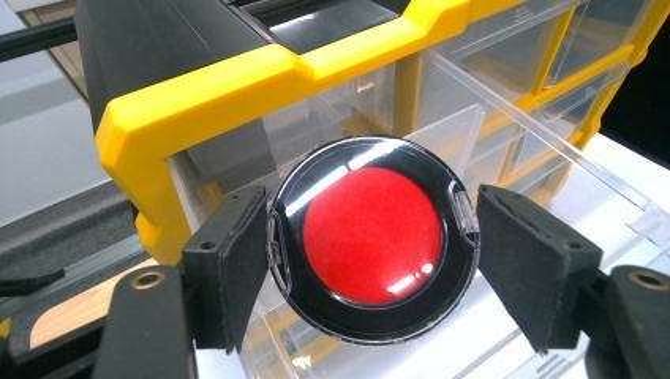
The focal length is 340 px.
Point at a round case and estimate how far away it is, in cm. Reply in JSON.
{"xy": [372, 237], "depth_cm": 8.2}
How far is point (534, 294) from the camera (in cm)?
7.5
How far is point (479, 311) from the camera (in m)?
0.364
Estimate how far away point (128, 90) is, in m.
0.113
